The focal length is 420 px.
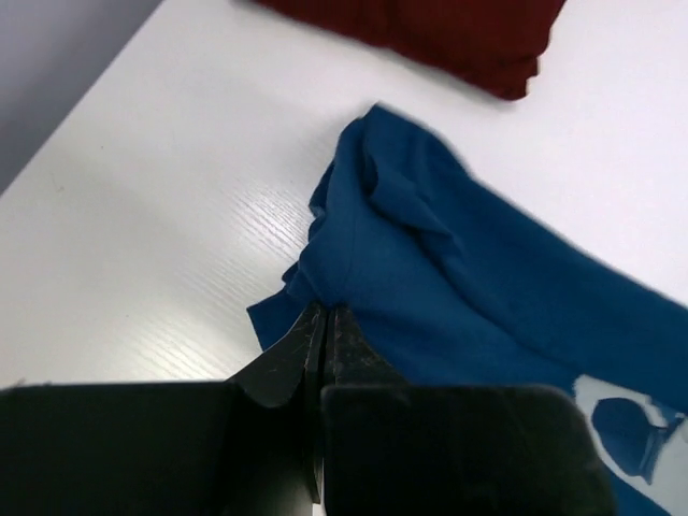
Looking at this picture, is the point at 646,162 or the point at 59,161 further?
the point at 646,162

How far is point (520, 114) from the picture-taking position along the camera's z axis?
33.5cm

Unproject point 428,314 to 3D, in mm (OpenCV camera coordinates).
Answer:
(53, 33, 274)

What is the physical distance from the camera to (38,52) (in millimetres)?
275

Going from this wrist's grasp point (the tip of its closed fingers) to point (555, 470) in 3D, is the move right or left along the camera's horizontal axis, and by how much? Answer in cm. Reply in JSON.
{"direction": "right", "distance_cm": 2.0}

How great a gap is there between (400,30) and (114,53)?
0.217 m

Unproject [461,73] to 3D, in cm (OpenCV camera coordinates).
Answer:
(8.5, -14.2, 31.1)

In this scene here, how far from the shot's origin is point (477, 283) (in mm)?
301

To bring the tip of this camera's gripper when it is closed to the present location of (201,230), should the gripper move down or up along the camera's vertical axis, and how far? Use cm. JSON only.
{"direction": "up", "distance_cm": 4.1}

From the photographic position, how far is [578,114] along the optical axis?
340 mm

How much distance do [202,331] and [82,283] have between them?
3.61 inches

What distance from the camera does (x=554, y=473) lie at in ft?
0.095

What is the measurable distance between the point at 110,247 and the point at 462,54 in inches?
11.37

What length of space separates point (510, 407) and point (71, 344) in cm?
34.0

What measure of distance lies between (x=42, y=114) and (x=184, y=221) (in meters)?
0.129

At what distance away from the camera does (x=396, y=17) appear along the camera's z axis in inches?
11.53

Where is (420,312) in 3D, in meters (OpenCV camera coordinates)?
(0.047, 0.031, 0.271)

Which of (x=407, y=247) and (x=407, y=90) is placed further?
(x=407, y=90)

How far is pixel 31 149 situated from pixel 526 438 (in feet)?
1.241

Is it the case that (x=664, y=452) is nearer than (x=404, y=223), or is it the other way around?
(x=404, y=223)

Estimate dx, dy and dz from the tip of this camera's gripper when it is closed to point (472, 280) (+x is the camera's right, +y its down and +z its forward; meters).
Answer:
(0.095, -0.005, 0.150)

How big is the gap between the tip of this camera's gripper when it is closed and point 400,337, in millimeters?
131

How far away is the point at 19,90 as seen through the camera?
0.280 metres

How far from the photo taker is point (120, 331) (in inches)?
11.82

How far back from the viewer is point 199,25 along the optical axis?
0.311 meters
